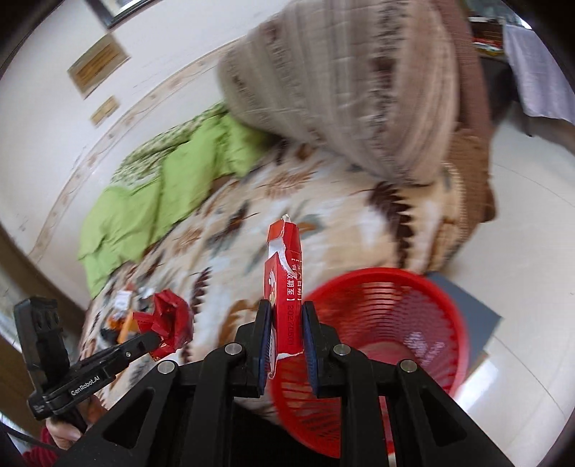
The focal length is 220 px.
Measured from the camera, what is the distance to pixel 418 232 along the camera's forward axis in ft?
0.943

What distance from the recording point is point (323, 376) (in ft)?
0.217

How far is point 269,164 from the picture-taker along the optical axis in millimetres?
670

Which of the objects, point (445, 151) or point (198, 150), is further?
point (198, 150)

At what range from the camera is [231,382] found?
63mm

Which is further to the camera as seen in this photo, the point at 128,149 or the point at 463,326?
the point at 128,149

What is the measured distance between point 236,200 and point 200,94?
77.0 cm

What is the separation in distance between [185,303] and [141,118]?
3.745 ft

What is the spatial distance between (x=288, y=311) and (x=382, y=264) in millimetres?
219

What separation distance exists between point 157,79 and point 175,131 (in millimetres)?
376

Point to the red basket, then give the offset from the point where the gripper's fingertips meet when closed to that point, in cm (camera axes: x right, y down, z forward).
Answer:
(392, 305), offset (13.9, 3.8, 12.5)

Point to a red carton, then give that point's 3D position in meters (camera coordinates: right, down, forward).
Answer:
(284, 284), at (0.000, 0.019, 0.112)

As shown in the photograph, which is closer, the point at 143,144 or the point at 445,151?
the point at 445,151

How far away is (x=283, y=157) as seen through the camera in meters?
0.658

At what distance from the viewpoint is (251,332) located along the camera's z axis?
3.57 inches

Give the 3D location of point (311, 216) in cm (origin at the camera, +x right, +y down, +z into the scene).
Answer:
(4.9, -5.6, 38.3)

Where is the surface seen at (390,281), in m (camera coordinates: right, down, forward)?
(0.123, 0.039, 0.234)

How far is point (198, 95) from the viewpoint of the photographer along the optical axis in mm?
870

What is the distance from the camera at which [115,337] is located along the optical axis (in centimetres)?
40.1
